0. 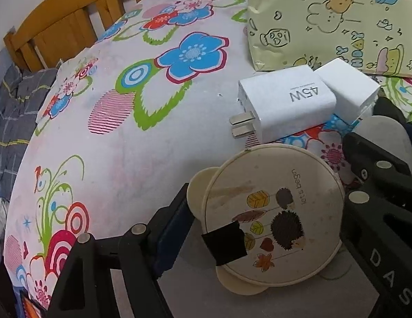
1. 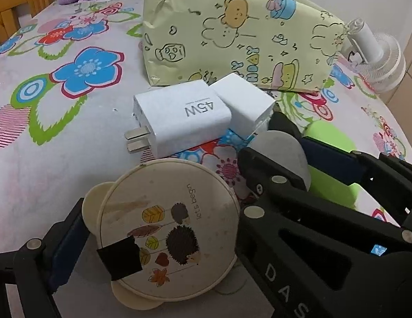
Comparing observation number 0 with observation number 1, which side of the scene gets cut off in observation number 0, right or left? right
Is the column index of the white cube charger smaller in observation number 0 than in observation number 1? no
